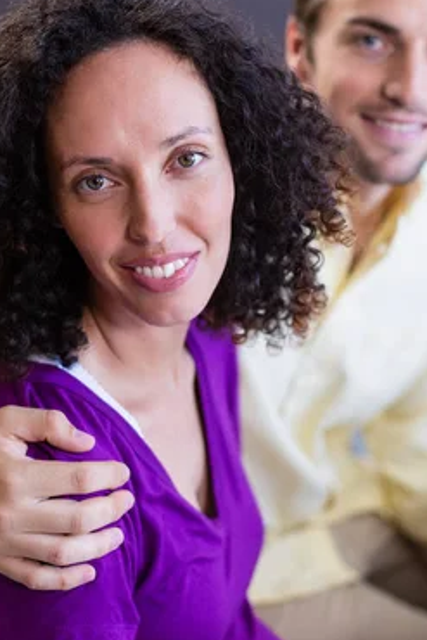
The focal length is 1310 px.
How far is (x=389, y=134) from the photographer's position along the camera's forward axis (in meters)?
1.27

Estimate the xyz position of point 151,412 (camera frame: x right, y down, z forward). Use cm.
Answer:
(-5, 7, 96)

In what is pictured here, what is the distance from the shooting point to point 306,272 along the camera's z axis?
3.40 ft

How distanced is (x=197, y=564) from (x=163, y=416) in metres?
0.12

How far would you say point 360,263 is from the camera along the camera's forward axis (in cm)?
134

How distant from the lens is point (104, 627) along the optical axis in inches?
31.9

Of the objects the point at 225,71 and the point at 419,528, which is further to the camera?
the point at 419,528

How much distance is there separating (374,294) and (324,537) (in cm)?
27

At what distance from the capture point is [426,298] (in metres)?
1.35

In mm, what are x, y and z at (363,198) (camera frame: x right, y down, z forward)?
(155, -126, 1347)

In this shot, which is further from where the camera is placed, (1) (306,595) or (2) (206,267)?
(1) (306,595)

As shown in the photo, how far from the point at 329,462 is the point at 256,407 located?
6.6 inches

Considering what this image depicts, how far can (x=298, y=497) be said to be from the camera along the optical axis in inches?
53.0

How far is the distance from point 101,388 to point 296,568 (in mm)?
530

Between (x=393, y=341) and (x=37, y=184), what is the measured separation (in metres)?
0.58

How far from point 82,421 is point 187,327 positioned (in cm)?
16

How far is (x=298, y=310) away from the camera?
106cm

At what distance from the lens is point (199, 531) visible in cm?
93

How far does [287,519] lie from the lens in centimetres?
137

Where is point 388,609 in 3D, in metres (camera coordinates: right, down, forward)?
(0.18, 0.29, 1.33)

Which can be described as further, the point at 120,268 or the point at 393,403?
the point at 393,403
